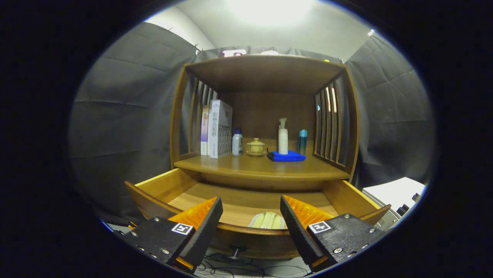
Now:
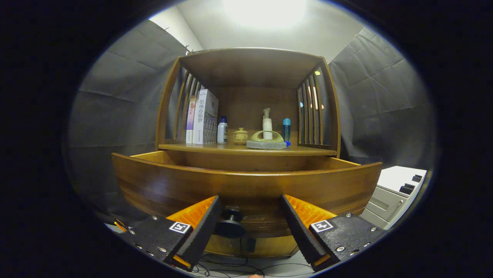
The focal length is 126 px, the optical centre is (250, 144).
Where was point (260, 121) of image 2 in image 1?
[276, 130]
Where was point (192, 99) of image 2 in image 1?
[205, 109]
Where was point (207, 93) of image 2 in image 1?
[220, 104]
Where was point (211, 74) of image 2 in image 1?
[223, 81]
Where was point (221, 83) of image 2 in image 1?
[234, 88]
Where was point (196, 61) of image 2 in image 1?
[205, 69]
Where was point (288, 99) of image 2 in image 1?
[306, 106]
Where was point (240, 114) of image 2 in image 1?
[255, 121]
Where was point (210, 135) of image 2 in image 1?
[225, 147]
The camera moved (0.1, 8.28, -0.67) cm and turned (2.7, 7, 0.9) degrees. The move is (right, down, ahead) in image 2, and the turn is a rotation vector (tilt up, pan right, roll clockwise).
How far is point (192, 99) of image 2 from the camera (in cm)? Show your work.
Match in image 1: (205, 109)
Lens distortion: too large to triangulate
Depth ~ 48.6 cm
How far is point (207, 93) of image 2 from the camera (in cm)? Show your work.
Match in image 1: (220, 104)
Lens distortion: too large to triangulate
Depth ~ 44.9 cm
